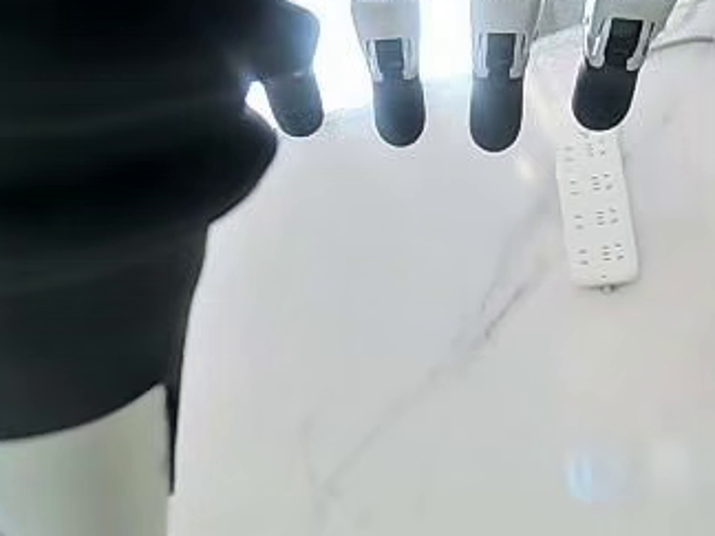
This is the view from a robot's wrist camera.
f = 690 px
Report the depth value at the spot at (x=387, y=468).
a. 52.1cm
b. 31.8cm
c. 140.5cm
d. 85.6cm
d. 85.6cm
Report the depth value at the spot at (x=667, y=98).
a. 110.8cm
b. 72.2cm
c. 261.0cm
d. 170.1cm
b. 72.2cm
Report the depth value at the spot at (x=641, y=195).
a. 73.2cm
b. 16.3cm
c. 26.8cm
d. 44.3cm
a. 73.2cm
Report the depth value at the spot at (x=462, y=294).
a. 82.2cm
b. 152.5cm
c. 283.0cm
a. 82.2cm
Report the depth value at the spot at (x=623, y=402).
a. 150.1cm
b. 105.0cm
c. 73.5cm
c. 73.5cm
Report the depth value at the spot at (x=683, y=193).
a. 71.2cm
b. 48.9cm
a. 71.2cm
